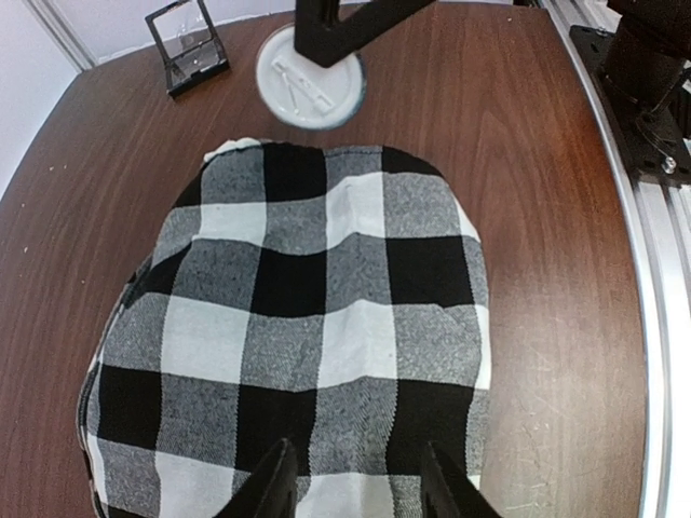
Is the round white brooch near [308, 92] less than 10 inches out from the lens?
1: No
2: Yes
2
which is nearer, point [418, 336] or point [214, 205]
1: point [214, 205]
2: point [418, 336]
2
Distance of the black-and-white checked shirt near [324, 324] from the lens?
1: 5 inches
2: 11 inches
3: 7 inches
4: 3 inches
3
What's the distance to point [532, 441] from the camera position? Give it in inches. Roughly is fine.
6 inches.
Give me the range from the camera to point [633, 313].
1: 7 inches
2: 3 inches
1
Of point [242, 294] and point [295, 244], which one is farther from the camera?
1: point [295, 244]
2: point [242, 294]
1
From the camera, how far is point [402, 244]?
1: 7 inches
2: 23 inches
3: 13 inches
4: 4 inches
1
